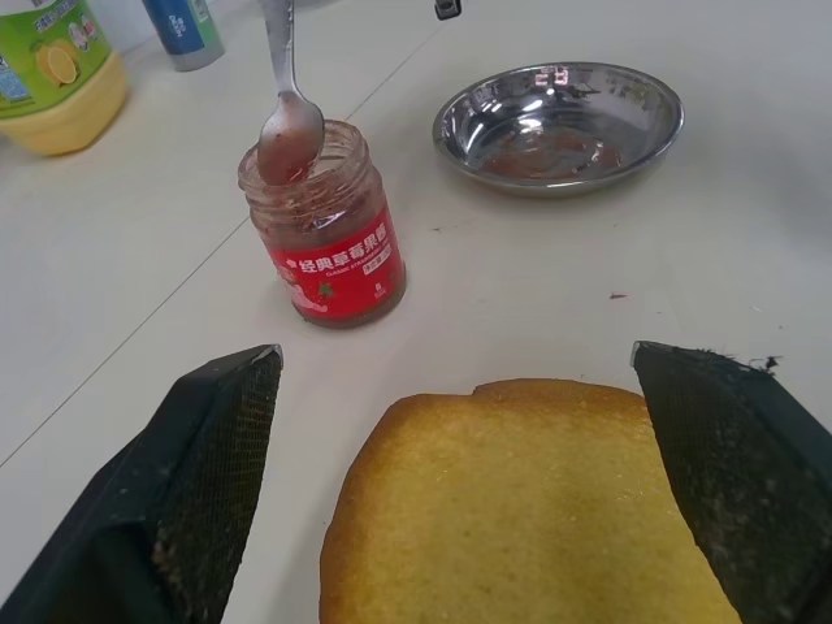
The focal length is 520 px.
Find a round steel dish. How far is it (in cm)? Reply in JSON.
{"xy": [559, 122], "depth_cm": 32.8}
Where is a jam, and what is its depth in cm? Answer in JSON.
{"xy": [325, 226], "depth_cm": 20.7}
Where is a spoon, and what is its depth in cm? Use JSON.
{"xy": [287, 109], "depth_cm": 19.6}
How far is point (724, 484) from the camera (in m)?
0.07
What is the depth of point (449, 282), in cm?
26.2
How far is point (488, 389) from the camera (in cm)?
18.8
